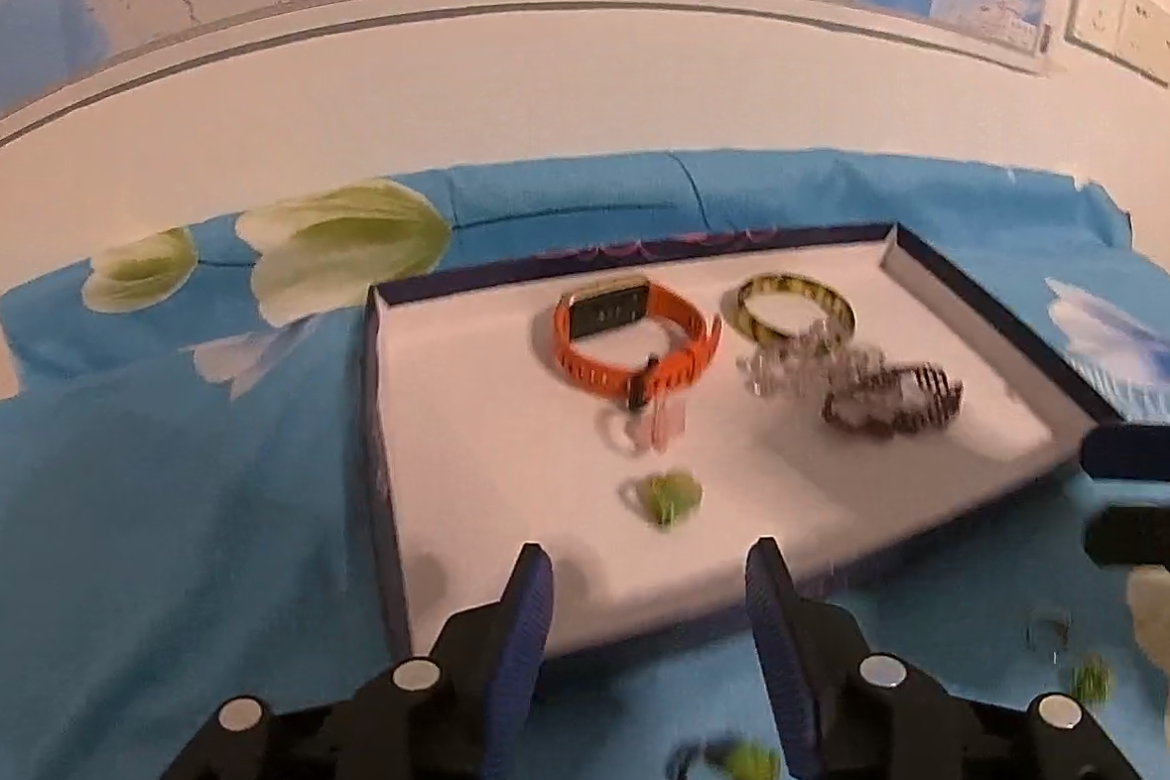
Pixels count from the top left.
> If I'm facing the camera, should I look to my right or left of the white wall socket near (1096, 7) to find the orange watch near (621, 302)?
right
> Taking error as where the robot ended minus where it should be, in image x increasing rightward: if it should be at the white wall socket near (1096, 7) but ended at the orange watch near (621, 302), is the error positive or negative?
negative
> Which way should I slide the crop box to centre the blue floral cloth near (147, 540), right or left?
left
